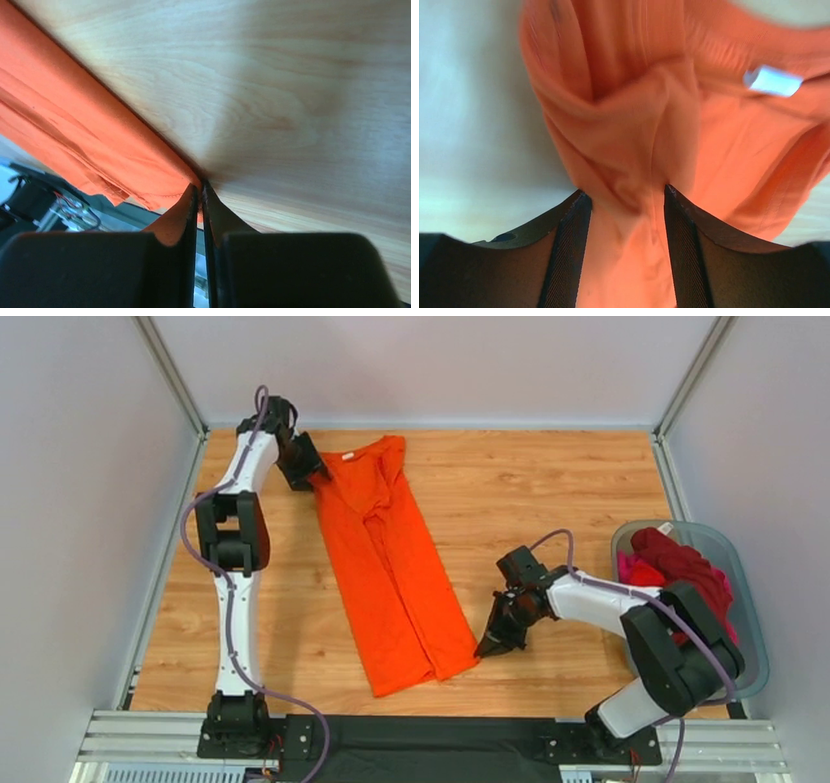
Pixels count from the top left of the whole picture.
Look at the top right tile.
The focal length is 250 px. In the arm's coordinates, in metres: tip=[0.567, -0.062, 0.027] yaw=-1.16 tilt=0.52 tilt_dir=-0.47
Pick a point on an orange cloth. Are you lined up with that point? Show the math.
Orange cloth: at (631, 161)
Spot straight below the gripper: (627, 190)
Error right in the picture ≈ 0.004 m
Error up in the picture ≈ 0.018 m
Picture right, in the arm's axes = (cos(yaw), sin(yaw)) = (cos(-1.16), sin(-1.16)) = (0.399, -0.917)
Picture up, in the arm's axes = (-sin(yaw), cos(yaw)) = (0.917, 0.399)
Move = error right × picture right + error up × picture up = 0.004 × (0.399, -0.917) + 0.018 × (0.917, 0.399) = (0.018, 0.004) m
New position = tip + move = (0.567, -0.062) + (0.018, 0.004) = (0.585, -0.058) m
Distance to move = √(0.018² + 0.004²) = 0.018 m
Lined up (within 0.02 m)? 0.018 < 0.02, so yes
